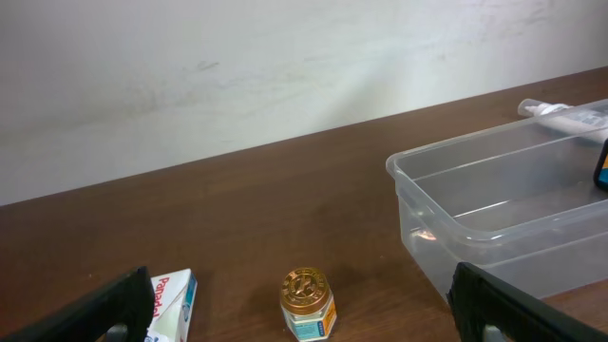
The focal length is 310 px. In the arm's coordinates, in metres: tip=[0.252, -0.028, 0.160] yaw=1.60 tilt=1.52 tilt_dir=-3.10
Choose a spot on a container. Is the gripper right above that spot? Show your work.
Container: pixel (307, 295)
Where the gripper would land: below the image
Gap right in the image ≈ -0.018 m
Gap up in the image ≈ 0.094 m
Image right, in the arm's axes = (cos(yaw), sin(yaw)) = (cos(1.60), sin(1.60)) = (-0.029, 1.000)
Image up, in the arm's axes = (-sin(yaw), cos(yaw)) = (-1.000, -0.029)
Move = gap right × image right + gap up × image up = -0.018 × (-0.029, 1.000) + 0.094 × (-1.000, -0.029) = (-0.093, -0.021) m
Goal = tip + move = (0.252, -0.028) + (-0.093, -0.021) = (0.159, -0.049) m
Length of the move = √((-0.093)² + (-0.021)²) = 0.095 m
Lined up (within 0.02 m)? 0.095 ≥ 0.02, so no
